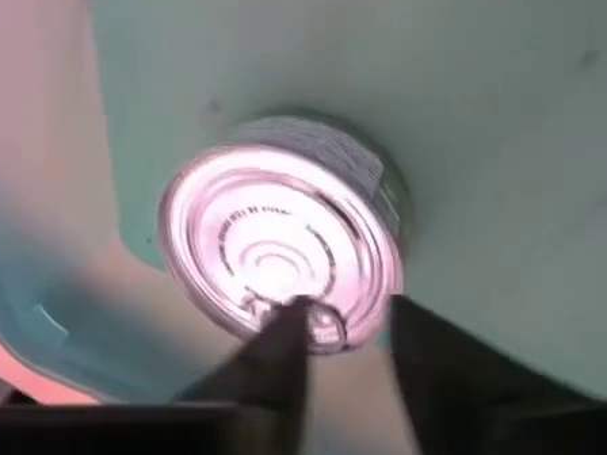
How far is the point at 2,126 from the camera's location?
0.199m

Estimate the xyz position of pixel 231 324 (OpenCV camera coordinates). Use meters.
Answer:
(-0.026, 0.034, 0.155)

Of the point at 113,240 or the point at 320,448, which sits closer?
the point at 113,240

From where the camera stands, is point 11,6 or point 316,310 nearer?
point 316,310

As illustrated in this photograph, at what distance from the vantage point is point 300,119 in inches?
5.56

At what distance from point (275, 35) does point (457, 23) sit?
5.4 cm

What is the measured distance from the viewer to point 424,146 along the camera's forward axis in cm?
14.3

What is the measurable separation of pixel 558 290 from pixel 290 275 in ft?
0.322

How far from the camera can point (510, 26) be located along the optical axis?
0.117 metres

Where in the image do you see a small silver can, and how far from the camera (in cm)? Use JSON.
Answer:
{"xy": [275, 249], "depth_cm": 13.3}

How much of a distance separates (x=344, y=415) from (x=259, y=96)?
0.558 feet

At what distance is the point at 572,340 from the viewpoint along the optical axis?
6.48 inches

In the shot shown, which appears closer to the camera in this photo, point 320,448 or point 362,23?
point 362,23

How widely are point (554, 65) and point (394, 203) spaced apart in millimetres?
57

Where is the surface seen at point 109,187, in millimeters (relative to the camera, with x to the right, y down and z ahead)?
(-88, -18, 198)

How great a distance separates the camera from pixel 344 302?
135 mm

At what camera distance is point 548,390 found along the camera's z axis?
6.0cm

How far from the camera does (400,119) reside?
14.1 cm
